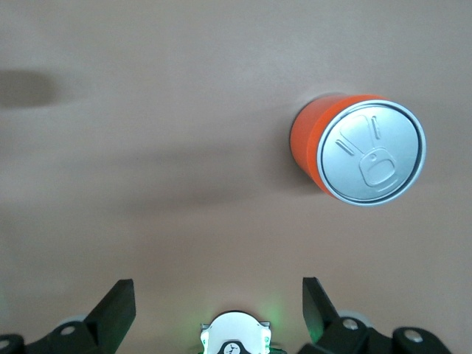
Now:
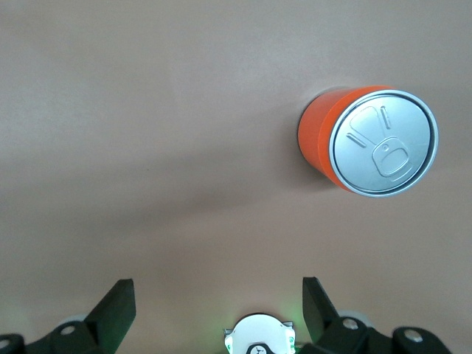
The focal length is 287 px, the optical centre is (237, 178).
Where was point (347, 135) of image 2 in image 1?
[336, 142]
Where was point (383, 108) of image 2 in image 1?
[374, 117]
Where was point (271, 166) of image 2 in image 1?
[261, 166]
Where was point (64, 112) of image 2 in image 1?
[57, 93]
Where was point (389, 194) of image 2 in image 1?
[373, 204]
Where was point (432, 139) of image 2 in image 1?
[420, 153]
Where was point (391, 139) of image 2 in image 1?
[380, 149]
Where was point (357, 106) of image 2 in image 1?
[348, 114]
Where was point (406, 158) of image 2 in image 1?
[393, 169]
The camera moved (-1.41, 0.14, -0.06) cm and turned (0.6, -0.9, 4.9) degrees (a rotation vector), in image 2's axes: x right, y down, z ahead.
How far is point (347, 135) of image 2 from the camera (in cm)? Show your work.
In image 1: (336, 142)
Lens distortion: small
Without the rotation = (336, 142) rotated by (-0.6, 0.9, -4.9) degrees = (338, 136)
Disparity in x = 338 − 347 = -9 px, too small to triangulate
Depth ≈ 42.5 cm
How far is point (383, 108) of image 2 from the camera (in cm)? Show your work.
In image 1: (374, 117)
Lens distortion: small
Without the rotation = (374, 117) rotated by (-0.6, 0.9, -4.9) degrees = (374, 108)
Disparity in x = 374 − 383 = -9 px, too small to triangulate
Depth ≈ 41.4 cm
